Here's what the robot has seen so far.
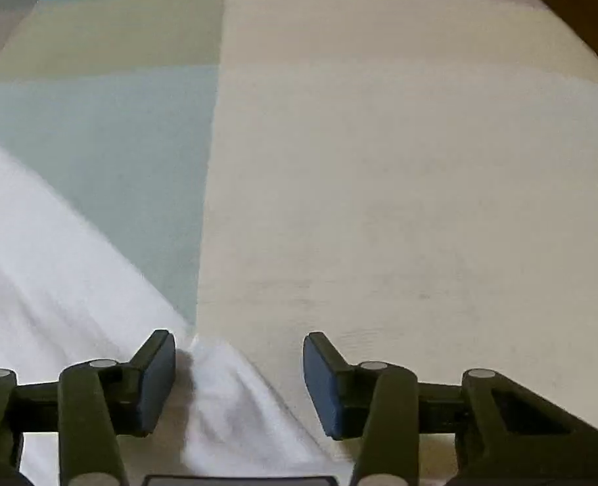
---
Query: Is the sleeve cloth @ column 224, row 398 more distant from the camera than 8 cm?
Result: Yes
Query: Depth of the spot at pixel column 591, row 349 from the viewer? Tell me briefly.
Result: It's 16.9 cm away.
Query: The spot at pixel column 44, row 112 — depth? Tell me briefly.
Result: I'd say 24.5 cm.
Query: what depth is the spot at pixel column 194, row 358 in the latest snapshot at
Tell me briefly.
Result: 16.0 cm.
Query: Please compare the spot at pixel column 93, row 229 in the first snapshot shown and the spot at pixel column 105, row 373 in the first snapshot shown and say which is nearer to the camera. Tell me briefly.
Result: The spot at pixel column 105, row 373 in the first snapshot shown.
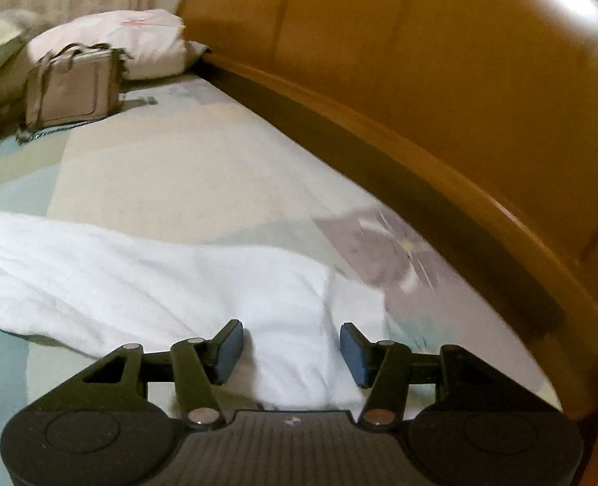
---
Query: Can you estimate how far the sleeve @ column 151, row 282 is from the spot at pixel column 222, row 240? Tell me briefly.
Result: 7.2 cm
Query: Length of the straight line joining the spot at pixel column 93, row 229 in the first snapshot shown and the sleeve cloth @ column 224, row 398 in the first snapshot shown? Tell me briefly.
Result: 9.4 cm or so.
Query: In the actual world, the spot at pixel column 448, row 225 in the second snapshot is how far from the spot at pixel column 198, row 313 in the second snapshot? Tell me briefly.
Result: ~20.2 cm
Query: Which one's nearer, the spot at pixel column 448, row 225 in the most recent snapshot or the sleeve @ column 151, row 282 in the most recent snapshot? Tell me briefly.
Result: The sleeve @ column 151, row 282 in the most recent snapshot is closer.
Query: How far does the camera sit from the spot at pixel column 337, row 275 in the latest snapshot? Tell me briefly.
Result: About 17.4 cm from the camera.
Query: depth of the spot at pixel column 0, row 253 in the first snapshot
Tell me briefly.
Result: About 18.3 cm.
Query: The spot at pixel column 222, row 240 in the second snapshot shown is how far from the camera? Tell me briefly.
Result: Estimated at 21.1 cm.
